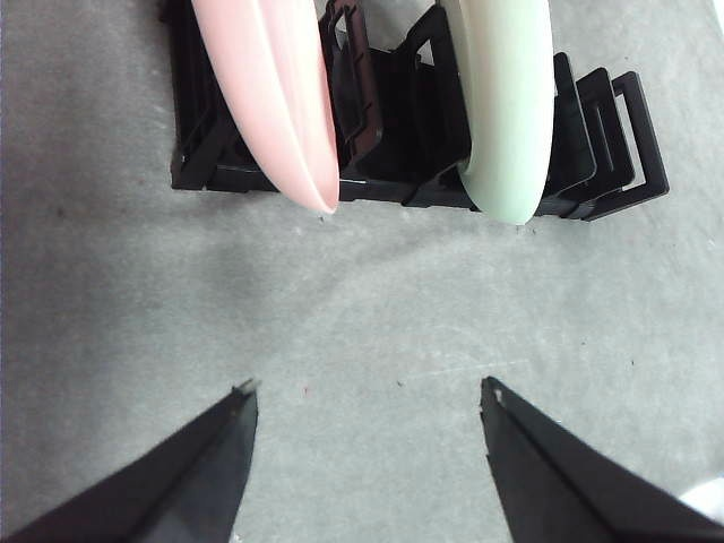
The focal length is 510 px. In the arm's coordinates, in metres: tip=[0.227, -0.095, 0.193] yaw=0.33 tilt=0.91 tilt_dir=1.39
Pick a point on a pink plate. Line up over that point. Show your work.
Pink plate: at (270, 92)
Going straight down, the gripper lands at: (191, 446)
Gap right in the picture ≈ -0.022 m, after correcting for the viewing angle (in raw pixels, the point is right of the landing spot)
Gap up in the picture ≈ 0.105 m
Picture right, in the arm's axes = (cos(yaw), sin(yaw)) = (cos(0.33), sin(0.33)) = (0.946, 0.324)
Picture up, in the arm's axes = (-sin(yaw), cos(yaw)) = (-0.324, 0.946)
Move = gap right * picture right + gap up * picture up = -0.022 * (0.946, 0.324) + 0.105 * (-0.324, 0.946) = (-0.055, 0.092) m
Target = tip + move = (0.227, -0.095) + (-0.055, 0.092) = (0.172, -0.003) m
Length of the move = sqrt((-0.055)^2 + 0.092^2) = 0.107 m
Lined up already (within 0.02 m)? 0.107 >= 0.02, so no
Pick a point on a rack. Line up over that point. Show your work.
Rack: at (391, 126)
Going straight down, the gripper lands at: (191, 446)
Gap right in the picture ≈ 0.103 m
Gap up in the picture ≈ 0.218 m
Picture right, in the arm's axes = (cos(yaw), sin(yaw)) = (cos(0.33), sin(0.33)) = (0.946, 0.324)
Picture up, in the arm's axes = (-sin(yaw), cos(yaw)) = (-0.324, 0.946)
Move = gap right * picture right + gap up * picture up = 0.103 * (0.946, 0.324) + 0.218 * (-0.324, 0.946) = (0.027, 0.240) m
Target = tip + move = (0.227, -0.095) + (0.027, 0.240) = (0.254, 0.145) m
Length of the move = sqrt(0.027^2 + 0.240^2) = 0.242 m
Lined up already (within 0.02 m)? 0.242 >= 0.02, so no
